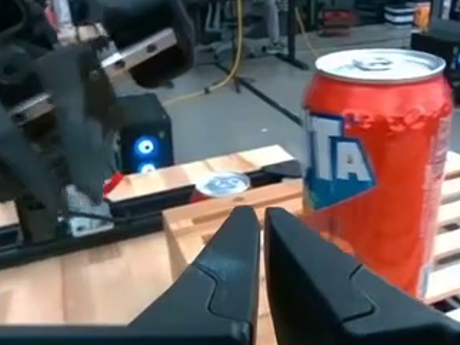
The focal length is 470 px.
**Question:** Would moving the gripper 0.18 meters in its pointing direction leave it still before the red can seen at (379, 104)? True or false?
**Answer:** false

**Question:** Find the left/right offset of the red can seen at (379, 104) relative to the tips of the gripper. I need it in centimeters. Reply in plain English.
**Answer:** The left-right offset of the red can seen at (379, 104) with respect to the end effector is 5.1 centimeters to the right.

